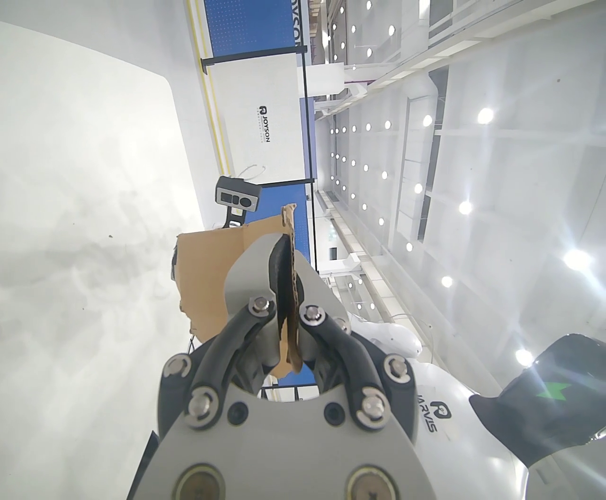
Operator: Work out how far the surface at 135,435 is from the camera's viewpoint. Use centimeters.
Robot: 34.6 centimeters.
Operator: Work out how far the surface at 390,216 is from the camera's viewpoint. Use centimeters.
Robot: 570.4 centimeters.
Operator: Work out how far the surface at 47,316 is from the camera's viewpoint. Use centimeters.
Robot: 23.1 centimeters.
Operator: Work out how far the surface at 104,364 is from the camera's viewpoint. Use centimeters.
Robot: 30.3 centimeters.
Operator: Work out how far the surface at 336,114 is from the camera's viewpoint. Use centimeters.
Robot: 693.4 centimeters.
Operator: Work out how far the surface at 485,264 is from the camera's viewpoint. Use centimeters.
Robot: 354.4 centimeters.
